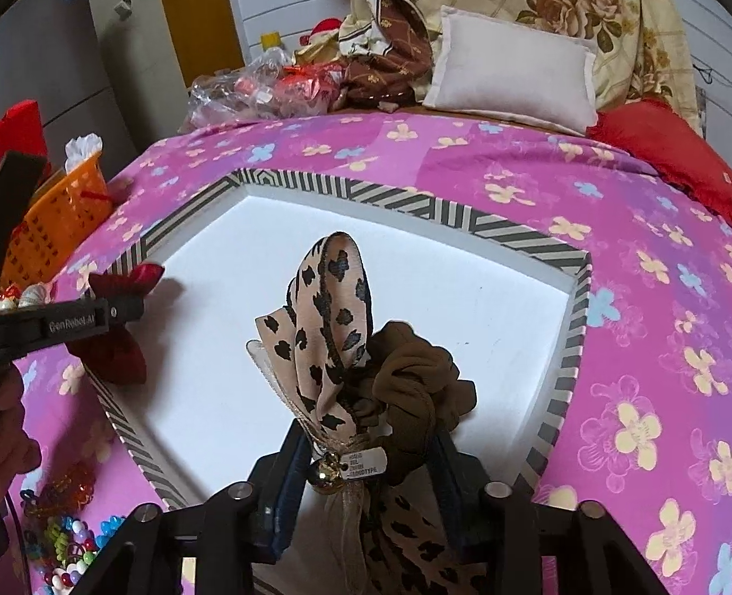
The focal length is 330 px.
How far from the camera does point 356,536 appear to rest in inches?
3.49

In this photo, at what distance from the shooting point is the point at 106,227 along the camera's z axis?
15.94 inches

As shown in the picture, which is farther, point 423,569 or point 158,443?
point 158,443

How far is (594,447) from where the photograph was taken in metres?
0.122

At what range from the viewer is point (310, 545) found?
108 millimetres

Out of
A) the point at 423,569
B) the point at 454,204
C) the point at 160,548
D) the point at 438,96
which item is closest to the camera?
the point at 160,548

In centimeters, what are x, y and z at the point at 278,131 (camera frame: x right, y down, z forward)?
(-16.0, -31.6, 54.2)

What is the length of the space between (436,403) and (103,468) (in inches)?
8.13

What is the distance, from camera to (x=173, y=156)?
55.3cm

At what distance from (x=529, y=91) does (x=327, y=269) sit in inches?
29.27

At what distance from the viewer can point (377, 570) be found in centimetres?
8.0

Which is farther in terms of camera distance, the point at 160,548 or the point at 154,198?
the point at 154,198

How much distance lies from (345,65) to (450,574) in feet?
3.148

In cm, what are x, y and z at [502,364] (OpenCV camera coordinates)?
(7.3, 3.4, 16.2)

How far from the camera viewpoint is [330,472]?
97 millimetres

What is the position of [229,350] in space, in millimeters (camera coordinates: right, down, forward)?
(-84, 31, 188)

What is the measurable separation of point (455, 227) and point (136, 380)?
0.239m

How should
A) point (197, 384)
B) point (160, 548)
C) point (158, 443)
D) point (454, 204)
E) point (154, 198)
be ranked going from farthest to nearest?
1. point (154, 198)
2. point (454, 204)
3. point (197, 384)
4. point (158, 443)
5. point (160, 548)

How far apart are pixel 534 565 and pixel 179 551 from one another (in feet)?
0.274

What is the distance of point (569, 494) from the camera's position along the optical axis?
109 mm

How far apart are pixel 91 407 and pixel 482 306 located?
28.6cm

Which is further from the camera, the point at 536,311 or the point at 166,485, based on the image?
the point at 536,311

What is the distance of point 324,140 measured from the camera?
455 mm
